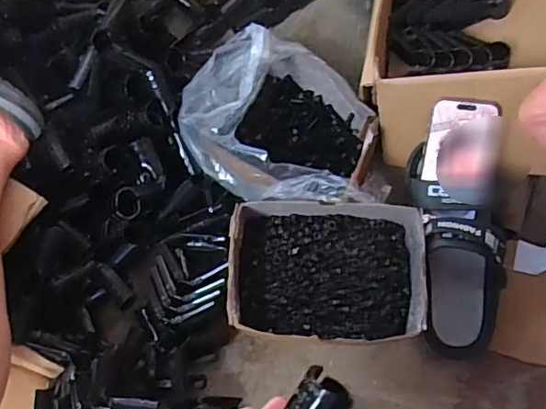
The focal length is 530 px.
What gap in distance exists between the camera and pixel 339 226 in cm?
62.5

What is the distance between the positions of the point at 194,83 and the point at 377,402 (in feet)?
1.396

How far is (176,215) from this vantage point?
63.1 centimetres

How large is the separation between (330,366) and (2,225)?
0.396m

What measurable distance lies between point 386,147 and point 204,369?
1.150ft

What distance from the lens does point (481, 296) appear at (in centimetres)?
61.7

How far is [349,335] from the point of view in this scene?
0.587 m

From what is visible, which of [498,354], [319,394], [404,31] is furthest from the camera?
[404,31]

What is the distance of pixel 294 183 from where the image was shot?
0.590 m

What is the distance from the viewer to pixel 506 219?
635mm

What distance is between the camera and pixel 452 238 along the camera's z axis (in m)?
0.570

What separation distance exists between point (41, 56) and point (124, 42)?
0.327 ft

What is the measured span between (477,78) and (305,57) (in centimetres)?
20.4

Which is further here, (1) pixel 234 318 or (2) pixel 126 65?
(2) pixel 126 65

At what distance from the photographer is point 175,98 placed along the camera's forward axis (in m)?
0.638

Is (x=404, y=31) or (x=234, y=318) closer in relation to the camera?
(x=234, y=318)

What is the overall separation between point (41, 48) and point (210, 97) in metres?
0.215

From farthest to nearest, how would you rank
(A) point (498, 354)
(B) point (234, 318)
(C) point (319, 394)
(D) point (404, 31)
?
1. (D) point (404, 31)
2. (A) point (498, 354)
3. (B) point (234, 318)
4. (C) point (319, 394)

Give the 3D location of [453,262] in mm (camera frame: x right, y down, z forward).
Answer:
(213, 68, 625)

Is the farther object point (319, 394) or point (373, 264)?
point (373, 264)

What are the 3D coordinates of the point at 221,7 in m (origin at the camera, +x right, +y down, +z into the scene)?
(-0.074, -0.278, 0.768)

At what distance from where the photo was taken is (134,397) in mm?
568

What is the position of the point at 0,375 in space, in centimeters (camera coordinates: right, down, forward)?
(-24.8, 15.5, 47.3)
